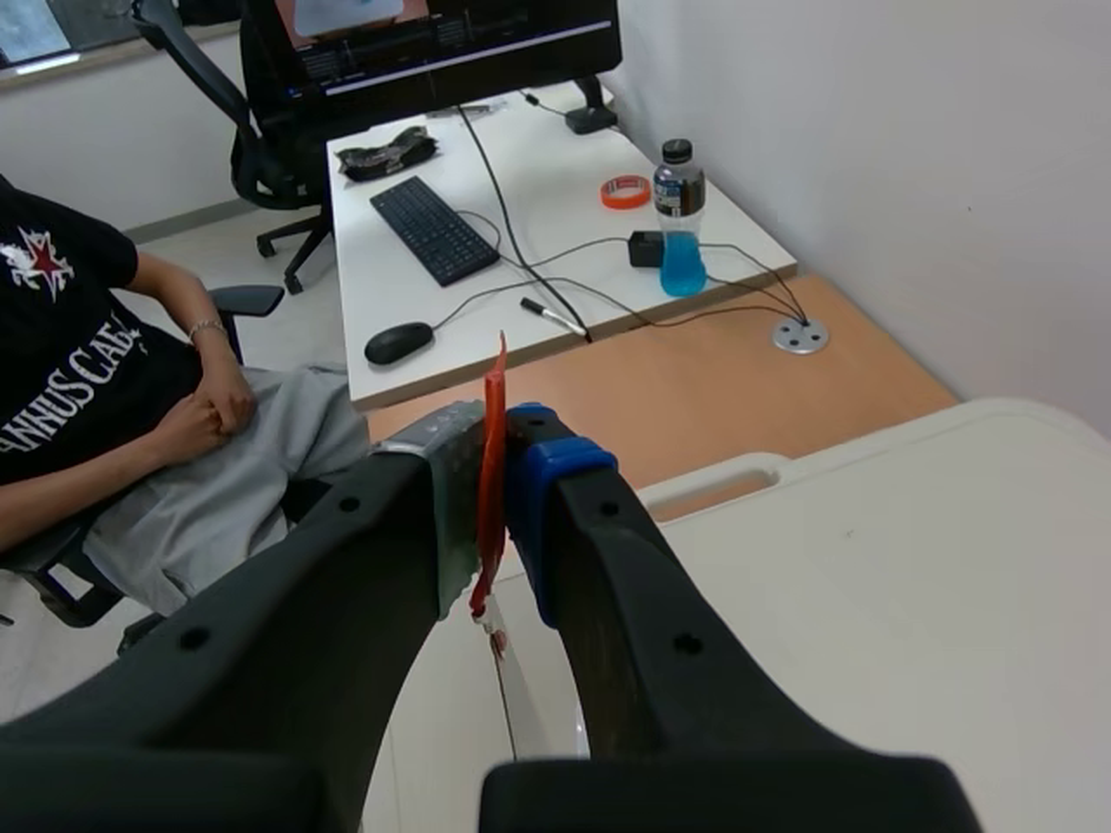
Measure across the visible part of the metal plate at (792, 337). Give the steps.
True span ~ 7.3 cm
Edge pixels: (773, 335), (828, 338)
Apparent span = sqrt((828 - 773)**2 + (338 - 335)**2) = 55 px
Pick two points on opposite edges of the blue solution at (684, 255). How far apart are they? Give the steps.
True span ~ 9.4 cm
Edge pixels: (684, 233), (684, 295)
Apparent span = 295 - 233 = 62 px
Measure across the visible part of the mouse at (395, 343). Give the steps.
True span ~ 10.4 cm
Edge pixels: (367, 358), (429, 327)
Apparent span = sqrt((429 - 367)**2 + (358 - 327)**2) = 69 px
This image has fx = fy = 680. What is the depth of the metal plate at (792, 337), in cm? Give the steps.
Distance = focal length * true span / apparent span = 680 * 7.3 / 55 = 90.3 cm
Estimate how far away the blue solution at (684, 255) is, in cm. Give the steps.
Distance = focal length * true span / apparent span = 680 * 9.4 / 62 = 103.1 cm
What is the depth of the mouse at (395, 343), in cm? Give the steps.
Distance = focal length * true span / apparent span = 680 * 10.4 / 69 = 102.5 cm
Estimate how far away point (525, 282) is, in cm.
111.0
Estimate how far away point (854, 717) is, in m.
0.376
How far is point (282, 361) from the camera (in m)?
2.313
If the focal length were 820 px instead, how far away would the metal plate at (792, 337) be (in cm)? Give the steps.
Distance = focal length * true span / apparent span = 820 * 7.3 / 55 = 108.8 cm
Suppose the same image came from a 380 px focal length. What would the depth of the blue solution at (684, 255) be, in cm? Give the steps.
Distance = focal length * true span / apparent span = 380 * 9.4 / 62 = 57.6 cm
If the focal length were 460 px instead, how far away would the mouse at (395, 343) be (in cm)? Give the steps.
Distance = focal length * true span / apparent span = 460 * 10.4 / 69 = 69.3 cm
